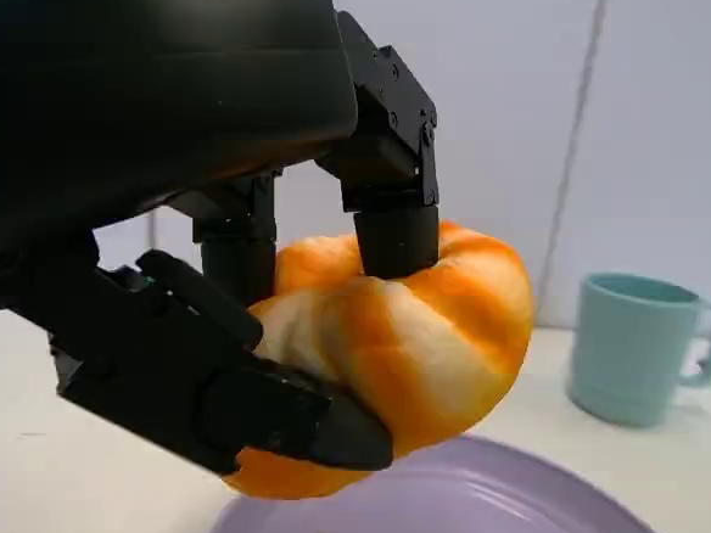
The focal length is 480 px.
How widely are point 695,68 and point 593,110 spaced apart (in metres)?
0.089

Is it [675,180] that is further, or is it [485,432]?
[675,180]

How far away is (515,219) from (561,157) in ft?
0.227

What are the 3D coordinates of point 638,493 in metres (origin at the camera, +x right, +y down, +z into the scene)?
(0.165, 0.133, 0.275)

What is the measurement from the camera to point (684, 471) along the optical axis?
0.297m

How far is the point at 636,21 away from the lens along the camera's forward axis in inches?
15.03

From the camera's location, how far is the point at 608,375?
333 millimetres

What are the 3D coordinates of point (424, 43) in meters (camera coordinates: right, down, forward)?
(0.057, -0.186, 0.392)

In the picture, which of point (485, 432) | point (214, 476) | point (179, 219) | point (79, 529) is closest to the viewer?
point (79, 529)

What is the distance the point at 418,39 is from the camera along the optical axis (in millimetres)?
391

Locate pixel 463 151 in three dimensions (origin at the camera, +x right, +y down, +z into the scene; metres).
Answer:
(0.097, -0.104, 0.427)

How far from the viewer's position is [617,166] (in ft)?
1.413

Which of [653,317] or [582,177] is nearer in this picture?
[653,317]

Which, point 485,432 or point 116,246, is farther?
point 116,246

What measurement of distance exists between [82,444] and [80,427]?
0.057ft

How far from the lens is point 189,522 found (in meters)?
0.237

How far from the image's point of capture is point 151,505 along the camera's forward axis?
9.68 inches

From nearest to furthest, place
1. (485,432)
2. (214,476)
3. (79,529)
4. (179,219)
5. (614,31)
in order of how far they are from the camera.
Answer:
(79,529), (214,476), (485,432), (614,31), (179,219)

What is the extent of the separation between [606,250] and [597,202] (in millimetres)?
52

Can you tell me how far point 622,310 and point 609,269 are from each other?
0.179 metres

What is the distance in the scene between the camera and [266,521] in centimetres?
21.7

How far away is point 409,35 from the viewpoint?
39.0cm

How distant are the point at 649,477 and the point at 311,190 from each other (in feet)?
1.100
